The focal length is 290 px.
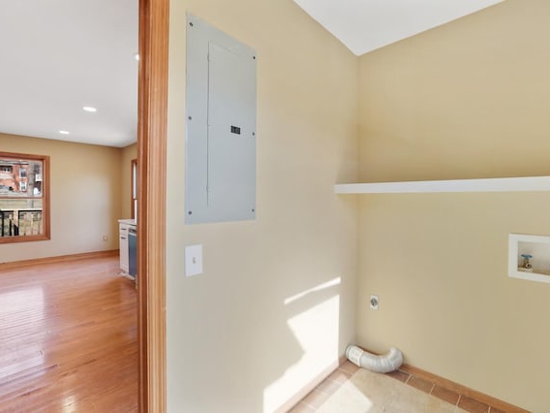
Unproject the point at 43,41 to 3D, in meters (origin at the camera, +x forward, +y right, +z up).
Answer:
(2.26, -1.78, 1.27)

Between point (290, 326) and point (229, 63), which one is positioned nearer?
point (229, 63)

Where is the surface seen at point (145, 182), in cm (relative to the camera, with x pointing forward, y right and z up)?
(109, -48, 9)

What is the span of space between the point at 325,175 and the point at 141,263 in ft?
4.20

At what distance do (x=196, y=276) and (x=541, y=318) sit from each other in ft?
6.21

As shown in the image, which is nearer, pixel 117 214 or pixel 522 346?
pixel 522 346

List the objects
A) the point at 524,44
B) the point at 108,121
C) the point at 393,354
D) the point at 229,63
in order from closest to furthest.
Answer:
1. the point at 229,63
2. the point at 524,44
3. the point at 393,354
4. the point at 108,121

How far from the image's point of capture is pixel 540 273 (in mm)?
1556

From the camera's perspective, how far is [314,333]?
189 cm

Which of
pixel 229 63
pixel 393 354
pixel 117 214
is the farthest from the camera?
pixel 117 214

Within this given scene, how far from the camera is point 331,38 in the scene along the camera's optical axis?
77.7 inches

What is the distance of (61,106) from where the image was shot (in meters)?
3.81

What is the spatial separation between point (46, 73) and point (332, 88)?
276cm

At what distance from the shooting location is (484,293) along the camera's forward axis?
1729 mm

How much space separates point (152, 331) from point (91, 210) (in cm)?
641

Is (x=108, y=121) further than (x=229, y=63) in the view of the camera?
Yes

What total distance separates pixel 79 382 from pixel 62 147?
5.46m

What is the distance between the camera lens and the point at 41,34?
7.10 feet

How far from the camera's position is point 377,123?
2.20 meters

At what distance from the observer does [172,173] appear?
1.15 m

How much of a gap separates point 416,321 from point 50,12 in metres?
3.24

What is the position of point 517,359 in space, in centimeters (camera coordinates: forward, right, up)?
(163, 143, -90)

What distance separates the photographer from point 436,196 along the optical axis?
6.22 ft
